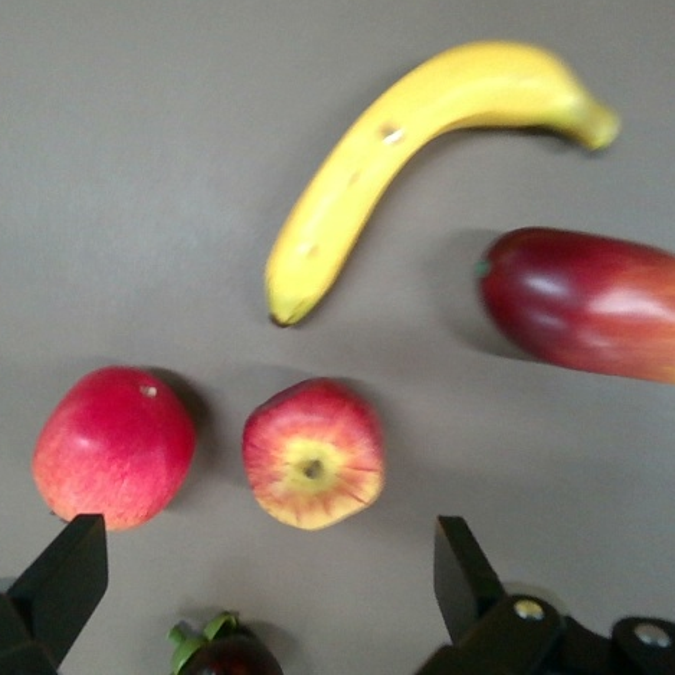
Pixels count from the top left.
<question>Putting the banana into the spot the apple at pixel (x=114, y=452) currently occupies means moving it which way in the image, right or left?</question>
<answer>left</answer>
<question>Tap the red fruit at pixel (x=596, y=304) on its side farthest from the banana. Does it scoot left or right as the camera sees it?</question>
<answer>left</answer>
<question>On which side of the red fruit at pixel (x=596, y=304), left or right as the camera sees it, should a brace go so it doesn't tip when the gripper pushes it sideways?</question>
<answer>right</answer>
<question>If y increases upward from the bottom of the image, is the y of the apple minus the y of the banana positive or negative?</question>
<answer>negative</answer>
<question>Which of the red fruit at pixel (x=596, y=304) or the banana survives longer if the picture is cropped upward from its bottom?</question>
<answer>the banana</answer>
